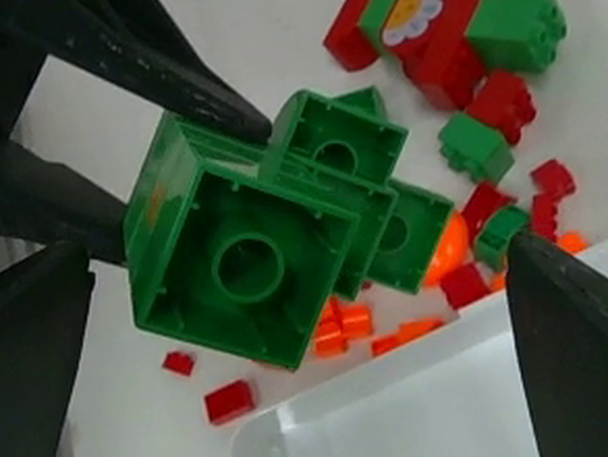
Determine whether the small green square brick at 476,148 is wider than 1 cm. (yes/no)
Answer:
Yes.
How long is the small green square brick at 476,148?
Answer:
4.3 cm.
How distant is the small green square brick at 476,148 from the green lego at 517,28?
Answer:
6.7 cm.
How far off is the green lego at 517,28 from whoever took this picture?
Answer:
43.2 cm.
